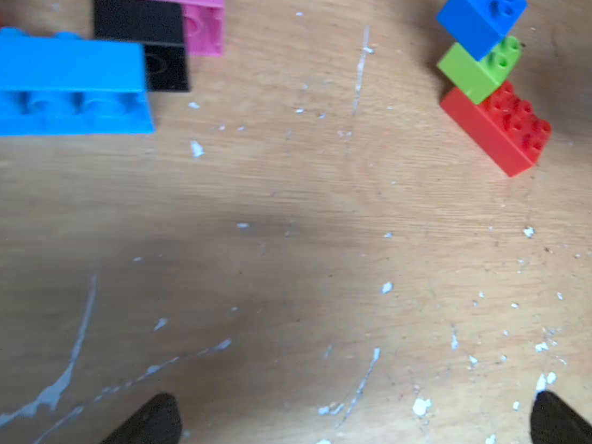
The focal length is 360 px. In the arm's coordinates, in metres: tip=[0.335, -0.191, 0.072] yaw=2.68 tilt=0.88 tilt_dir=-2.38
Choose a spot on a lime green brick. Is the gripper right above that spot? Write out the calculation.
Lime green brick: pixel (476, 76)
Spot straight below the gripper: (288, 384)
Gap right in the picture ≈ 0.086 m
Gap up in the picture ≈ 0.140 m
Picture right, in the arm's axes = (cos(yaw), sin(yaw)) = (cos(2.68), sin(2.68)) = (-0.895, 0.445)
Picture up, in the arm's axes = (-sin(yaw), cos(yaw)) = (-0.445, -0.895)
Move = gap right * picture right + gap up * picture up = 0.086 * (-0.895, 0.445) + 0.140 * (-0.445, -0.895) = (-0.139, -0.087) m
Goal = tip + move = (0.335, -0.191) + (-0.139, -0.087) = (0.196, -0.278) m
Length of the move = sqrt((-0.139)^2 + (-0.087)^2) = 0.164 m
Lined up (within 0.02 m)? 0.164 >= 0.02, so no
